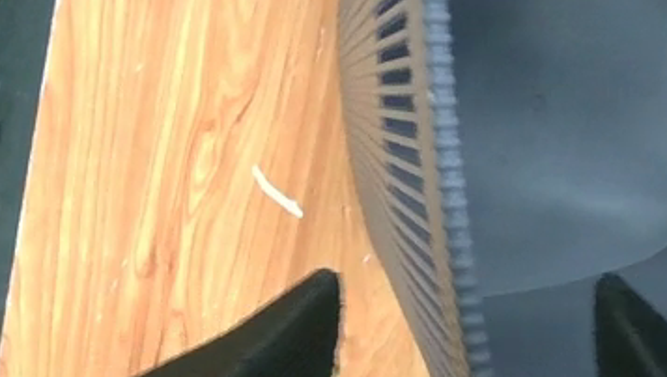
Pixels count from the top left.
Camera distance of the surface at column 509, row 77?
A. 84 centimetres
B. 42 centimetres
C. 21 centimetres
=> B. 42 centimetres
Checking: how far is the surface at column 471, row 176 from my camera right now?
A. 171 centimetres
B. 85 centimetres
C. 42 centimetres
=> C. 42 centimetres
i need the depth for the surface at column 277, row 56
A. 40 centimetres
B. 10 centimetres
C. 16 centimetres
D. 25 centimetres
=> A. 40 centimetres
